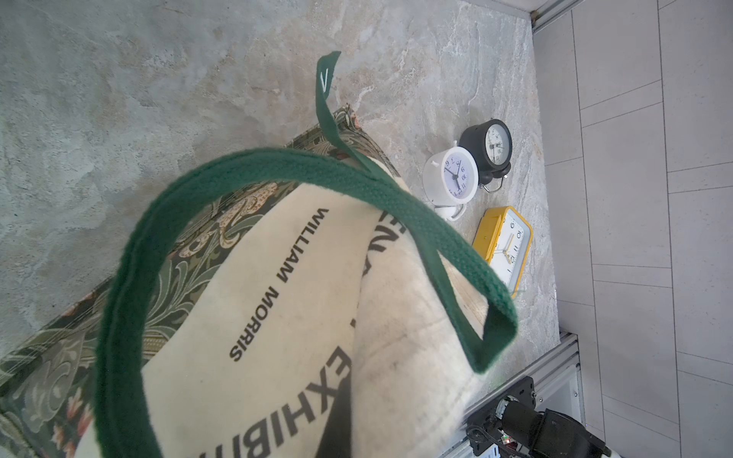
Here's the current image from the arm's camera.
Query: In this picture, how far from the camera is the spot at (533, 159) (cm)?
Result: ~58.0 cm
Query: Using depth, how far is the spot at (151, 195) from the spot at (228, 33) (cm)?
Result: ~19.1 cm
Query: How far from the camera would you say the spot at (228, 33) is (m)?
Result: ~0.291 m
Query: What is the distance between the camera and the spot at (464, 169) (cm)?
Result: ~42.1 cm
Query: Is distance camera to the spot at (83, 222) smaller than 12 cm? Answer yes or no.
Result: no
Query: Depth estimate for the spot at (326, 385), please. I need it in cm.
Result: ~7.8 cm
